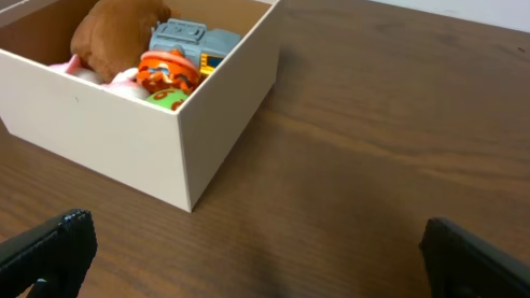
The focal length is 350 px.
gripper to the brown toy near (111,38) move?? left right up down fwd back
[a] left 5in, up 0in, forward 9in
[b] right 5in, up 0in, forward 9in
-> a
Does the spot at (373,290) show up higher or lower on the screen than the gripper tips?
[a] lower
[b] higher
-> a
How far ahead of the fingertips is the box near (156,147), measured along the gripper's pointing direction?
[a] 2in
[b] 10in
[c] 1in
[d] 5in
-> d
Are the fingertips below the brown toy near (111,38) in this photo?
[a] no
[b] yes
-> b
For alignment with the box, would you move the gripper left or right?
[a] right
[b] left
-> b
